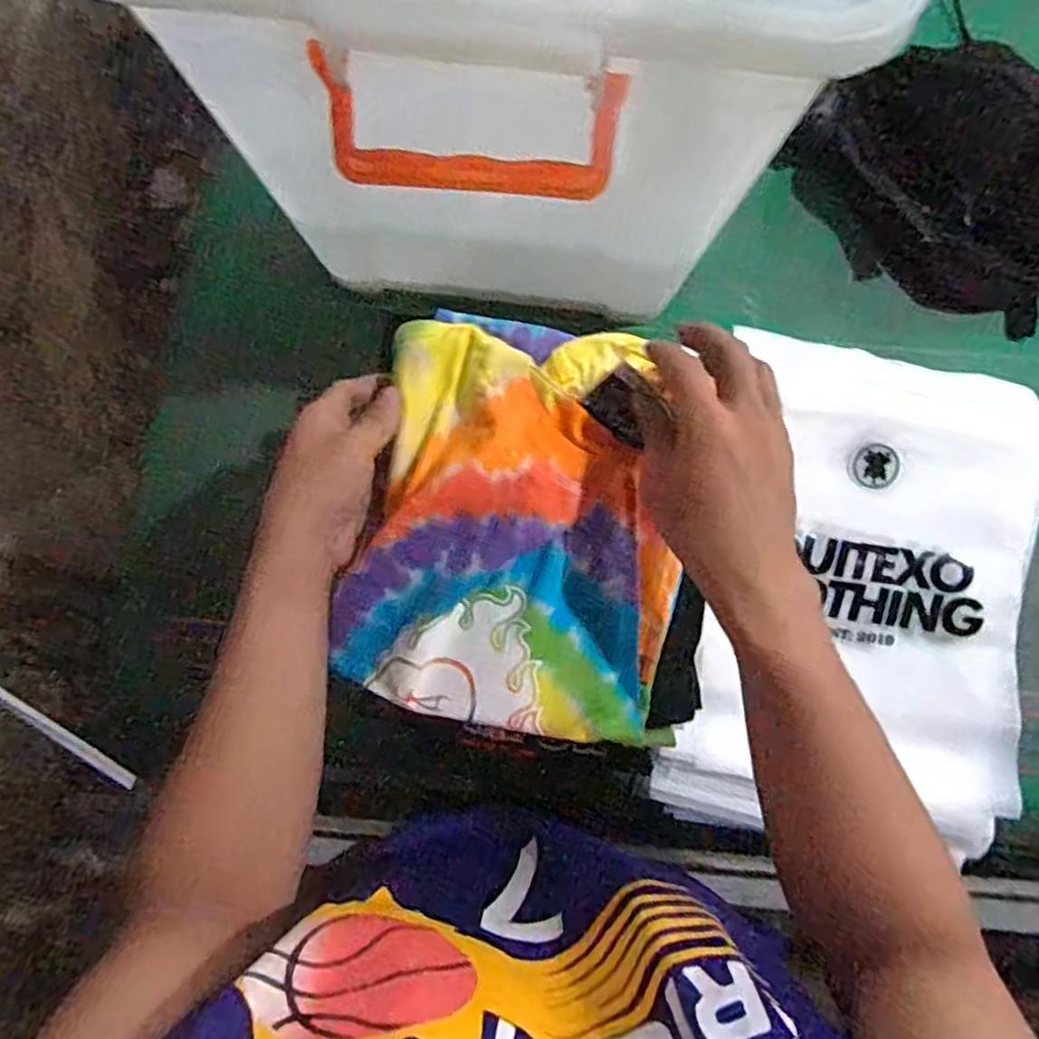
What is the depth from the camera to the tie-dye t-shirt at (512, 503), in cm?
43.2
